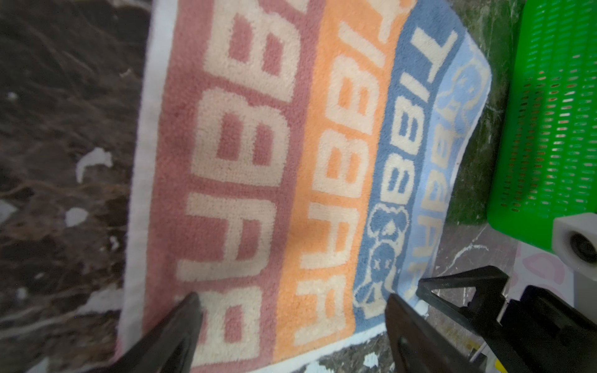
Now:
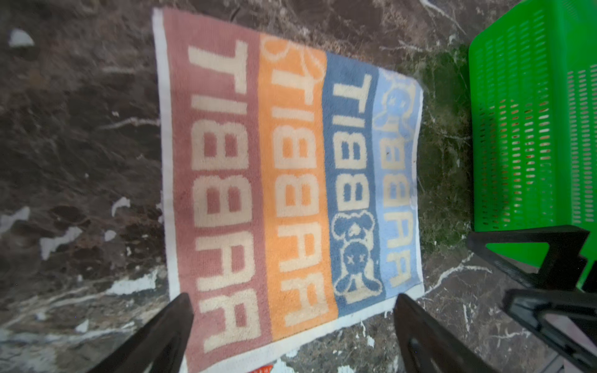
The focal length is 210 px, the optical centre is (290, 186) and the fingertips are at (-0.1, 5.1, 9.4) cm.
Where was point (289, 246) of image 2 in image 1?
[317, 234]
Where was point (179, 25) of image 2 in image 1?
out of view
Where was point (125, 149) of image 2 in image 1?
[96, 52]
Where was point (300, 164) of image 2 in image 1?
[355, 123]
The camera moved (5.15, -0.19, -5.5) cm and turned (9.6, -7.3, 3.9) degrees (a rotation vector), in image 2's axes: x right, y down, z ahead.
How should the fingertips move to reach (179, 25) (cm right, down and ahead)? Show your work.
In image 1: out of view, so can't triangulate
Estimated depth ≈ 14.9 cm
Right of the camera ≈ -7.9 cm
Down from the camera ≈ -10.7 cm
Offset = (right, down, depth) − fingertips = (-7.9, -10.7, 14.9) − (-0.1, 5.1, 9.4) = (-7.8, -15.8, 5.5) cm
Between the fingers? no
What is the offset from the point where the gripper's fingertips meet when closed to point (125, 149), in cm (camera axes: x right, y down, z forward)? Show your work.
In image 1: (96, 52)
Lens distortion: small
Corrected for the turn = (96, 52) rotated by (-9.6, 7.3, -3.9) degrees = (147, 117)
Shift in y = 117 − 149 = -32 px
Pixels from centre = 117 − 186 = -69 px
Depth = (focal length × move down − pixels from centre × move ahead) ÷ shift = (210 × (-0.19) − (-69) × (-5.5)) ÷ (-32) = (-39.9 − 379.5) ÷ (-32) = -419.4 ÷ (-32) = 13.1 cm
Right of the camera = (x − centre x) × depth ÷ focal length = (125 − 290) × 13.1 ÷ 210 = -10.3 cm
Down from the camera = (y − centre y) × depth ÷ focal length = (149 − 186) × 13.1 ÷ 210 = -2.3 cm
Offset = (right, down, depth) − fingertips = (-10.3, -2.3, 13.1) − (-0.1, 5.1, 9.4) = (-10.2, -7.4, 3.7) cm
Between the fingers? no
